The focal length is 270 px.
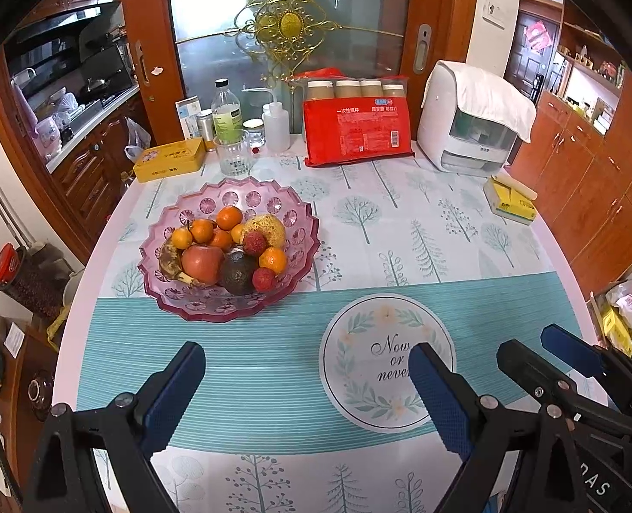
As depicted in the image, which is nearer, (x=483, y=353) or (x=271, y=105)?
(x=483, y=353)

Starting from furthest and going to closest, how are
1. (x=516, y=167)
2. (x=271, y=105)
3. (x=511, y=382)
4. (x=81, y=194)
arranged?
(x=516, y=167) > (x=81, y=194) > (x=271, y=105) > (x=511, y=382)

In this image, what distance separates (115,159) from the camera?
4.146ft

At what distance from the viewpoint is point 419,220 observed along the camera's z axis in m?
0.509

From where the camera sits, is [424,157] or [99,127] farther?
[99,127]

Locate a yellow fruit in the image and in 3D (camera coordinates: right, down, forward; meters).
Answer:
(268,228), at (-0.068, -0.040, 0.379)

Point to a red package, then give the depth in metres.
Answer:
(357, 129), 0.552 metres

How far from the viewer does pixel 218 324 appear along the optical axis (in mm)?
356

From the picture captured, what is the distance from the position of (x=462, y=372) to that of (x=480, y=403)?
32.9 centimetres

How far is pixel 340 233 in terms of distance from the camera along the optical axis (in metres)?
0.473

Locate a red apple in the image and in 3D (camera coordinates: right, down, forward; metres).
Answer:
(201, 263), at (-0.161, 0.009, 0.348)

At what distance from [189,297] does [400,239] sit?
368mm

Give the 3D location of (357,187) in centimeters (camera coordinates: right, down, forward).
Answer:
(9.0, -15.2, 56.1)

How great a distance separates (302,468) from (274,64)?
0.851m

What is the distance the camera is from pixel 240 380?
1.015ft

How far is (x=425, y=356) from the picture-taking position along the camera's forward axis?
9.6 centimetres

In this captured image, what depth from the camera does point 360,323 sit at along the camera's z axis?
36.8 cm

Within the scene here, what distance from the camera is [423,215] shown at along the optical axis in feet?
1.703

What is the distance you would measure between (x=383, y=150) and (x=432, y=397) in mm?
618

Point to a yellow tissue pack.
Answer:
(512, 200)

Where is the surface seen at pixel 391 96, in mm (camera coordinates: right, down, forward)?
(185, -388, 539)

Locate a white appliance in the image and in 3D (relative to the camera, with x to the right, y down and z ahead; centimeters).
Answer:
(469,123), at (37.3, -32.6, 50.5)

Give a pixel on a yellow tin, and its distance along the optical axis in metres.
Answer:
(169, 158), 0.550 metres
